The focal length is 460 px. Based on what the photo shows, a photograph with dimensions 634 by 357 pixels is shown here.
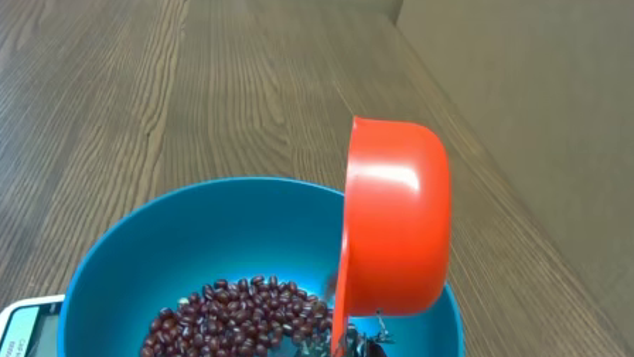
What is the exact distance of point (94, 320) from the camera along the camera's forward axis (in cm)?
20.1

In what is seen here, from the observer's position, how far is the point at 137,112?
0.481 metres

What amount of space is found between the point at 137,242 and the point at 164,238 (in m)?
0.016

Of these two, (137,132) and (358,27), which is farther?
(358,27)

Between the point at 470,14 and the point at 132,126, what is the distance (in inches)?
18.11

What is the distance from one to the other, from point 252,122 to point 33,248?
246mm

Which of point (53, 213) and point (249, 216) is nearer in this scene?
point (249, 216)

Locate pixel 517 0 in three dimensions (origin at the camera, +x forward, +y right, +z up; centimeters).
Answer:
(52.9, 23.6, 20.9)

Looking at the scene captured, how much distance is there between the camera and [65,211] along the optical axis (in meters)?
0.357

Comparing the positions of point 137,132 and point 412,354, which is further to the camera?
point 137,132

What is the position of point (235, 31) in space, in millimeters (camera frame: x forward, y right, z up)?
(703, -119, 217)

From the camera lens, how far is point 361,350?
0.085 m

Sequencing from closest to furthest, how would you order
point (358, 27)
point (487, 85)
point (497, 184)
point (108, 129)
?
1. point (108, 129)
2. point (497, 184)
3. point (487, 85)
4. point (358, 27)

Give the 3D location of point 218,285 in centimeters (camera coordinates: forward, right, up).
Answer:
(26.9, -5.6, -6.2)

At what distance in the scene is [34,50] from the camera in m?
0.544

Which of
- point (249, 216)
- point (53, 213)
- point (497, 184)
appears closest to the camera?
point (249, 216)

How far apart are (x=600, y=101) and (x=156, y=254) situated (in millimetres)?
390

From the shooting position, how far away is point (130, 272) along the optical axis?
0.228 m

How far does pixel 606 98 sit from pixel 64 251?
0.453 m

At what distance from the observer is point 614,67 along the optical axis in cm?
38.7

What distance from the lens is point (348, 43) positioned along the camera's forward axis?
0.764 m

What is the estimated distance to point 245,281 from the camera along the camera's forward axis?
0.905 ft

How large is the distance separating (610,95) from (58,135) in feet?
1.617
